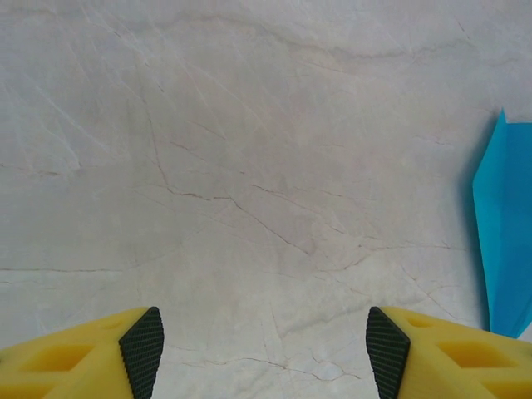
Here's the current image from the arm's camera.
In the left-right direction, the blue paper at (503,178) is displaced from the claw by 20.1 cm to the right.
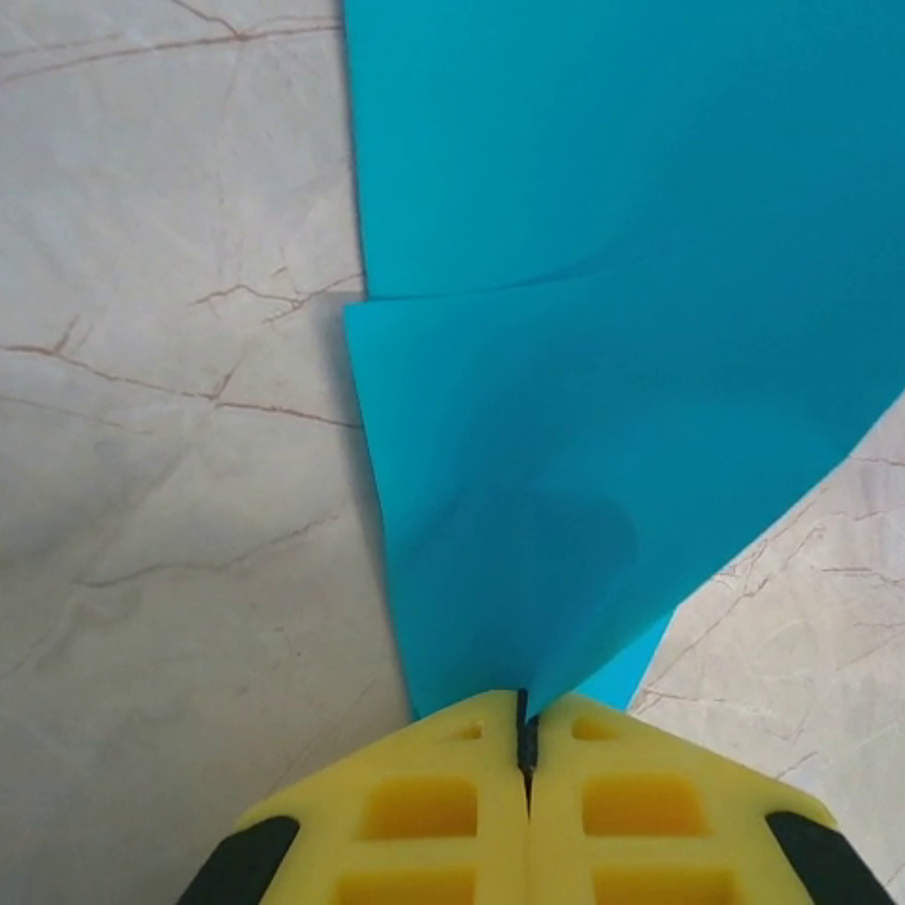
In the left-right direction, the blue paper at (677,240) is displaced from the claw by 2.3 cm to the right.
